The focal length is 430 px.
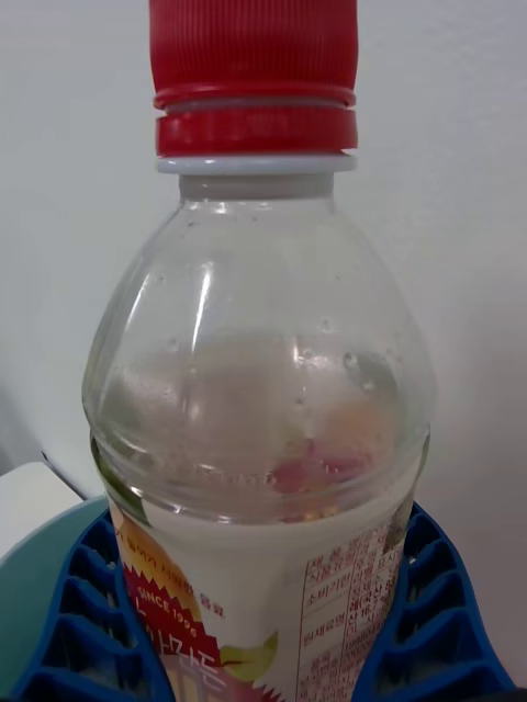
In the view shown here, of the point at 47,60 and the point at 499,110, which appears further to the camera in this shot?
the point at 47,60

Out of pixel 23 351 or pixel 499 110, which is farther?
pixel 23 351

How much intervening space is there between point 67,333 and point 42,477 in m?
0.465

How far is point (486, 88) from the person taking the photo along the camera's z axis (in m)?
0.157

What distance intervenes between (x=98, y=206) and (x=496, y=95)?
9.32 inches

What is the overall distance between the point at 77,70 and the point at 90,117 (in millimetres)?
24

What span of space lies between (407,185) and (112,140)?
172 mm

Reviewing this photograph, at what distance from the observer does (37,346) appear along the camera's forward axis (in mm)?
516

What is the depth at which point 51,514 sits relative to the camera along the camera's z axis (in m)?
0.673

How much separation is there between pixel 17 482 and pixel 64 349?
46.1cm

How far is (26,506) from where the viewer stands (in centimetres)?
70.6

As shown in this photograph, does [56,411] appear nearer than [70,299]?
No

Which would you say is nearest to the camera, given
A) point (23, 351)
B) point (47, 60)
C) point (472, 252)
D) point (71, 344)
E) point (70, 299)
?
point (472, 252)

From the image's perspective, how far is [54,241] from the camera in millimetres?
355

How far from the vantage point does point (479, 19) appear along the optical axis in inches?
5.95

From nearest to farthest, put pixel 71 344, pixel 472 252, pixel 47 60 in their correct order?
1. pixel 472 252
2. pixel 47 60
3. pixel 71 344

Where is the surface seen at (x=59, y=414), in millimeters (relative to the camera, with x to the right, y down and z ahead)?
(-271, 81, 584)

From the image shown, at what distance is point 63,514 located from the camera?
12.90 inches

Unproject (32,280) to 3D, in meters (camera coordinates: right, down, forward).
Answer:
(-0.228, -0.075, 0.431)

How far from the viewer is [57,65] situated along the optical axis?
25.0 cm

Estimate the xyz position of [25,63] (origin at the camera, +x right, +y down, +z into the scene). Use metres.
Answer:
(-0.149, -0.187, 0.273)

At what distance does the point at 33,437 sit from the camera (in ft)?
2.530

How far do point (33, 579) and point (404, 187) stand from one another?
338 millimetres
